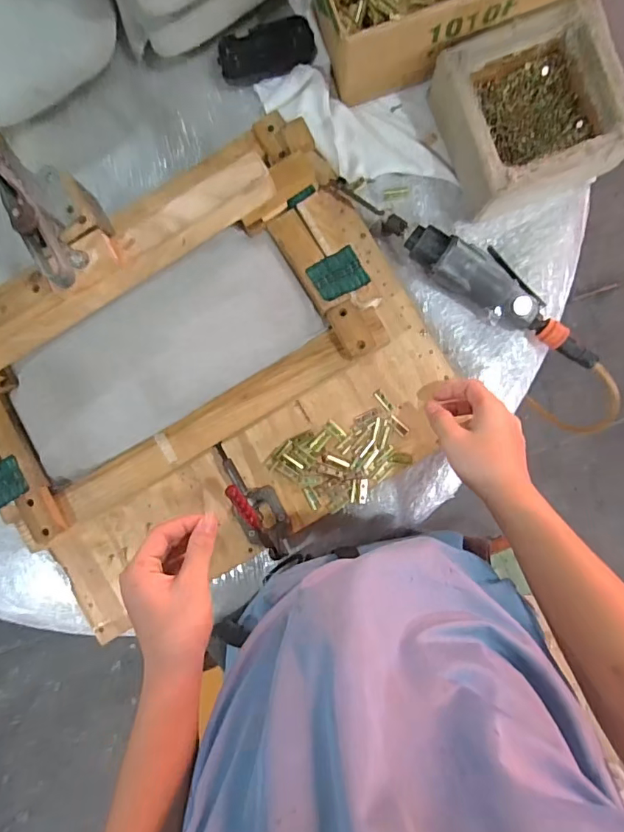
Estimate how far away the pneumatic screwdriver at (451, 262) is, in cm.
57.4
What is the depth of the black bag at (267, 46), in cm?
59.6
